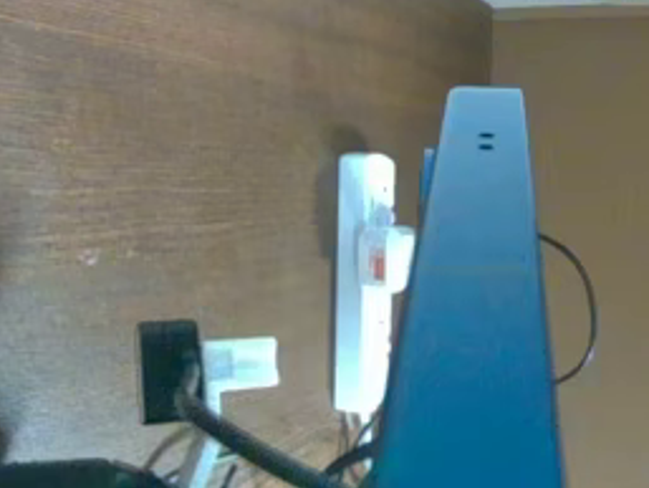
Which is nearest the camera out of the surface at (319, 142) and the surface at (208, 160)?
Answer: the surface at (208, 160)
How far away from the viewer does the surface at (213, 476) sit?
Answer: 52.7 centimetres
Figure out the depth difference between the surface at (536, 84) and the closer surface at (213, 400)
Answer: 65.8 centimetres
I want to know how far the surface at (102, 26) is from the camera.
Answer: 43.0 centimetres
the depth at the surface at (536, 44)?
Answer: 99.7 centimetres
